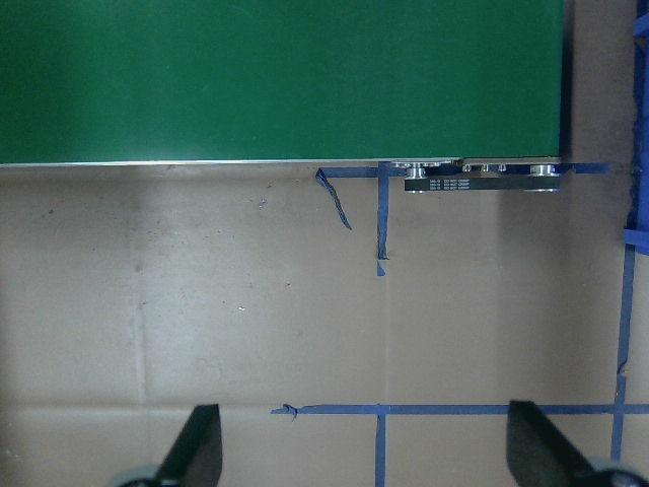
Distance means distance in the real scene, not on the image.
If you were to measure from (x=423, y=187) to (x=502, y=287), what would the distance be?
13.9 centimetres

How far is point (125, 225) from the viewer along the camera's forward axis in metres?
0.467

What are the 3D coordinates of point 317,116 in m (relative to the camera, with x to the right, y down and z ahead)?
(-0.007, -0.103, 0.381)

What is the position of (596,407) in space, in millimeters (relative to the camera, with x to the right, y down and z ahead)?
(271, 164, 471)

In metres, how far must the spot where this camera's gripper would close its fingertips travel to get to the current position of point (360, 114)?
0.273

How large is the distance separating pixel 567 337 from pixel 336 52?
0.347 m

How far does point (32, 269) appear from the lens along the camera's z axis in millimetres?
475

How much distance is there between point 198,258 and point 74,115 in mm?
166

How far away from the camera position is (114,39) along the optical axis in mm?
380

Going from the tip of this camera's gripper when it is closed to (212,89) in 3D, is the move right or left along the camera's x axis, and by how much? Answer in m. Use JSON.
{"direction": "left", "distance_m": 0.104}

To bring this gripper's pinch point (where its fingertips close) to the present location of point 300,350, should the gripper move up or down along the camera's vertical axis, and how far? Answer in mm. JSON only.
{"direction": "down", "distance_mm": 50}

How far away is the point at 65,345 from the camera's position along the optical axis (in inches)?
19.00

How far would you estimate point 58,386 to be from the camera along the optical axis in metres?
0.488

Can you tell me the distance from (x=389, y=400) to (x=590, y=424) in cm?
20.4

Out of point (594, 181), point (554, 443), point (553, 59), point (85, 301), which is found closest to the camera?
point (554, 443)

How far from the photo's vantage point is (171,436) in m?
0.490

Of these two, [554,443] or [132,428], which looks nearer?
[554,443]

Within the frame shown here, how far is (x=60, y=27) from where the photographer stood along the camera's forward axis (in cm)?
38.1

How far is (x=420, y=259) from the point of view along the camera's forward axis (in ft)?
1.511

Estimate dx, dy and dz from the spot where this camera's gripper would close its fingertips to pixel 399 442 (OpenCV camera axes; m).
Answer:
(0.062, 0.146, 0.322)

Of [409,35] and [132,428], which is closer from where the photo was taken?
[409,35]

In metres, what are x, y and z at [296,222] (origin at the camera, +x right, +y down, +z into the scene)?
(-0.029, -0.020, 0.461)

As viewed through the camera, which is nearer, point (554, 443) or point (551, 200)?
point (554, 443)

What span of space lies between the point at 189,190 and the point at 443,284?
266 millimetres

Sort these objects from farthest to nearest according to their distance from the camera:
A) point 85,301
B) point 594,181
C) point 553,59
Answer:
point 85,301, point 594,181, point 553,59

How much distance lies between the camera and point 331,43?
37.4 centimetres

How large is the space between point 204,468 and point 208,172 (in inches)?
14.36
